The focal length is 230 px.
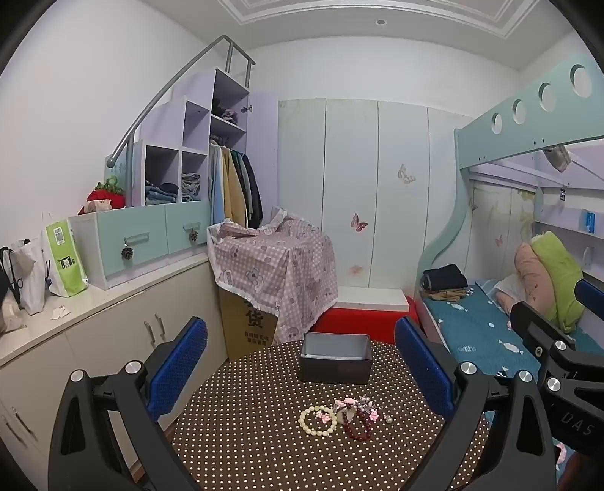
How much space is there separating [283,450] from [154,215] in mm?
1007

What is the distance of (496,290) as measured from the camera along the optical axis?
122.7cm

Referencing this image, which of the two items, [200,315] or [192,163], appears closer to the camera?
[200,315]

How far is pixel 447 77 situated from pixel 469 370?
2253mm

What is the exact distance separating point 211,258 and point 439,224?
5.205ft

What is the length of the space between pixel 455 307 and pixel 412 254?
552 millimetres

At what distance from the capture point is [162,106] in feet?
3.29

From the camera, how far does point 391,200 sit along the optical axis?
5.362ft

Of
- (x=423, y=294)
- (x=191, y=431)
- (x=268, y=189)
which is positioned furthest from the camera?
(x=268, y=189)

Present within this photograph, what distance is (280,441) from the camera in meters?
0.28

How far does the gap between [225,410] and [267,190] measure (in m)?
1.60

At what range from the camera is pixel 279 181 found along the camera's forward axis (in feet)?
5.88

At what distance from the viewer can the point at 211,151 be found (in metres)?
1.29

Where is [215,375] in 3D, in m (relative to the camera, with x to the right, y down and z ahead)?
(-0.187, 0.280, 0.426)

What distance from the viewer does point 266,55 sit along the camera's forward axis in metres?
1.62

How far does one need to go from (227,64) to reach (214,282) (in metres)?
1.54

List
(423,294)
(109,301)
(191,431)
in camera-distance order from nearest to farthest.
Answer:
(191,431)
(109,301)
(423,294)

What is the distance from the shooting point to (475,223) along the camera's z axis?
1.48m

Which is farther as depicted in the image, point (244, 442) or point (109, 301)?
point (109, 301)

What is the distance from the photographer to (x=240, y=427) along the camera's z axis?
0.30 meters

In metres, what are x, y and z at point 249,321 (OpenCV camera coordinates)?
(-0.294, 0.420, 1.230)

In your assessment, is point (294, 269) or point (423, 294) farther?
point (423, 294)

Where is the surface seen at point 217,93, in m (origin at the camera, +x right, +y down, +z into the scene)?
(-0.660, -1.192, 1.467)
